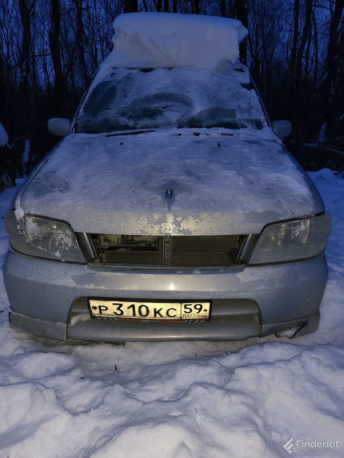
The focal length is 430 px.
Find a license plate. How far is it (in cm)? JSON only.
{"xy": [150, 310], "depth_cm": 191.0}
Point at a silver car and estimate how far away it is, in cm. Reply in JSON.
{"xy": [166, 215], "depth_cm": 187.5}
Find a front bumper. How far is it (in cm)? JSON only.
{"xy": [226, 289], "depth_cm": 187.6}
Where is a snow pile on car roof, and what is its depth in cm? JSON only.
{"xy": [173, 41], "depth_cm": 307.0}
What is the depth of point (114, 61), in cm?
317.8
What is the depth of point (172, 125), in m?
2.685
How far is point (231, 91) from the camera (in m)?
2.953
